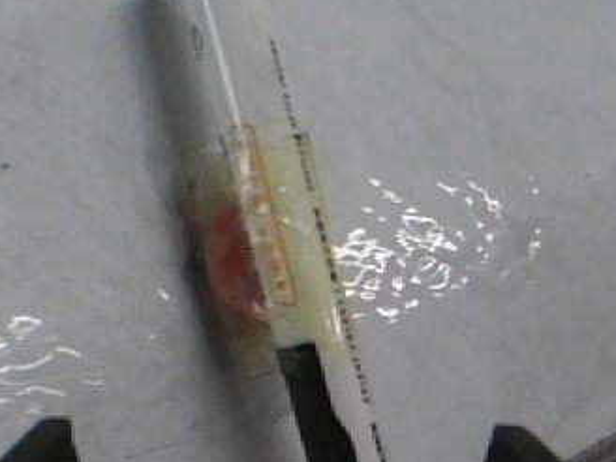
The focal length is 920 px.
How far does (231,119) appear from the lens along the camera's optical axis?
0.169 m

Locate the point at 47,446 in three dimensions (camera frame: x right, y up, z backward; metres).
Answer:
(-0.028, -0.023, -0.100)

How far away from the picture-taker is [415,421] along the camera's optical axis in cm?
21.1

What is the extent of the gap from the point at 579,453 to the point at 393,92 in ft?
0.346

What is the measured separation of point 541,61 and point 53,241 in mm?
150

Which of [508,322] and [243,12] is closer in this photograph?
[243,12]

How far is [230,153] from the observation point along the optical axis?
0.171 metres

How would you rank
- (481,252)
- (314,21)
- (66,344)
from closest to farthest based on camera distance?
(66,344), (314,21), (481,252)

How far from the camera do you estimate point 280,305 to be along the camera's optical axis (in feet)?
0.552

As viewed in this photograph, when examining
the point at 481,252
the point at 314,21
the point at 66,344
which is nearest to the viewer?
the point at 66,344

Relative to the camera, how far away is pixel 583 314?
0.251 metres

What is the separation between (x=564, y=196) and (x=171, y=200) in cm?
12.0

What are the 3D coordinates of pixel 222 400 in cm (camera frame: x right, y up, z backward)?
(-1.7, -3.3, -18.2)

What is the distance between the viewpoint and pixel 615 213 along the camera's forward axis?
26.6 cm

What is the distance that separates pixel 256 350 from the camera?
0.597 feet

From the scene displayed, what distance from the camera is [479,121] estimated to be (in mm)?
237

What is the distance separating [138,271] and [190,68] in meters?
0.043

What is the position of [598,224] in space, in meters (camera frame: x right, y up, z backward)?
(0.081, 0.002, -0.261)

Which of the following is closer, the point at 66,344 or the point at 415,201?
the point at 66,344

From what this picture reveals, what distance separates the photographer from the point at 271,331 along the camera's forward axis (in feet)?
0.567

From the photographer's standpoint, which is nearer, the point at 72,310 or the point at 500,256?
the point at 72,310

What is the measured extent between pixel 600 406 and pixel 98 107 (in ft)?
0.512

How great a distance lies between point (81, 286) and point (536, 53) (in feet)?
0.483
